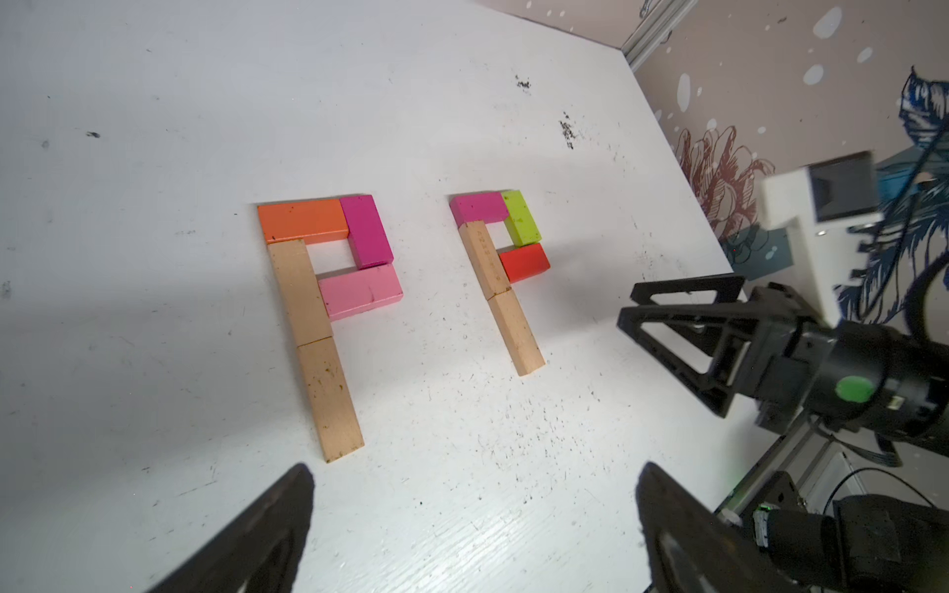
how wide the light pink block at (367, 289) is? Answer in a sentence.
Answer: A grasp on the light pink block at (367, 289) requires a jaw opening of about 3.1 cm.
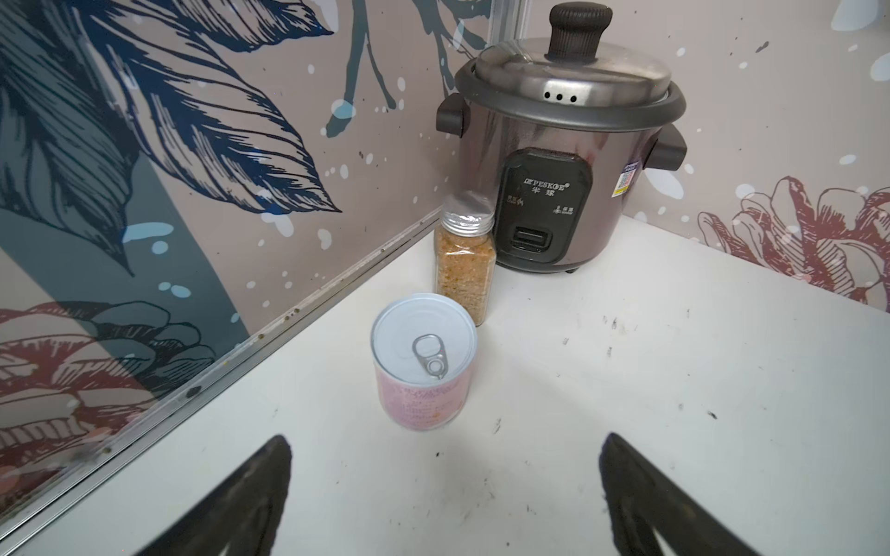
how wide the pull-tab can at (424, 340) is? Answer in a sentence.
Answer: A grasp on the pull-tab can at (424, 340) requires a jaw opening of about 6.6 cm.
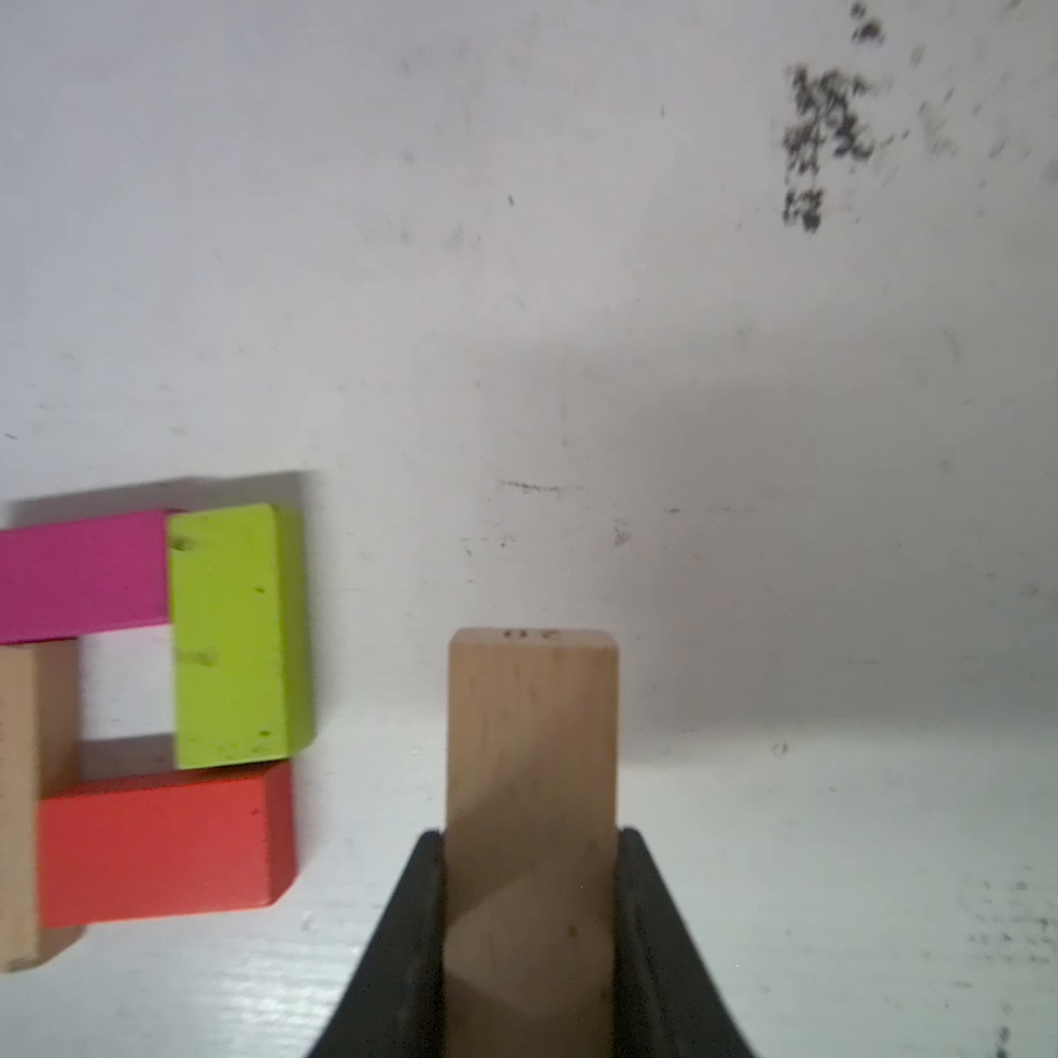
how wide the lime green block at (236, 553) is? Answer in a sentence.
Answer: A grasp on the lime green block at (236, 553) requires a jaw opening of about 3.3 cm.
